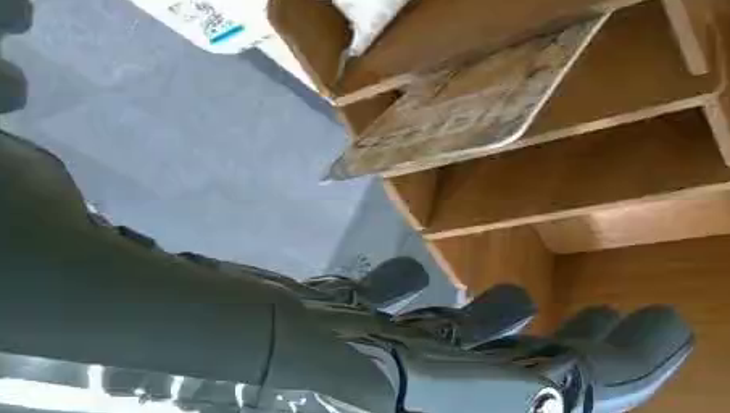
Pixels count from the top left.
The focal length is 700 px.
Let me know how far beyond point [493, 136] the patterned card at [472, 100] sits along the viewing direction. In cm, please. 2.3cm
What depth would a depth sensor at the camera report for point [611, 265] (cm)? 25.0cm
Find the distance between point [289, 104] and the camera. In cm, please. 186.7cm
What's the camera depth reading for point [394, 152] (cm)? 14.2cm
Distance between point [608, 154] and the patterned card at [472, 100] please
In cm, please. 6.1cm
Say which is nearer to the lens: point [608, 154] or point [659, 291]. point [608, 154]
